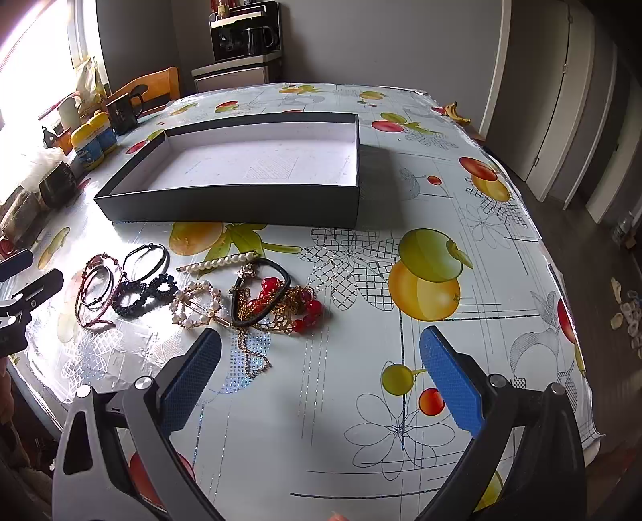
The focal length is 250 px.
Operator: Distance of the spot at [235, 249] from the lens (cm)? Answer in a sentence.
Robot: The camera is separated from the spot at [235, 249] by 18.8 cm.
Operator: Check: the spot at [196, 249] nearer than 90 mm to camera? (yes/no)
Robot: No
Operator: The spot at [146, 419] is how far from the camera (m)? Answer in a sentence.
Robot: In camera coordinates, the spot at [146, 419] has a depth of 0.046 m.
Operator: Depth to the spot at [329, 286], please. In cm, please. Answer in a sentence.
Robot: Looking through the camera, the spot at [329, 286] is about 16.6 cm away.
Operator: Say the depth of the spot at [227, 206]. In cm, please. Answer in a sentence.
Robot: The spot at [227, 206] lies at roughly 19.1 cm from the camera.
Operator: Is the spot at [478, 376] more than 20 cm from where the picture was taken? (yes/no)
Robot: No
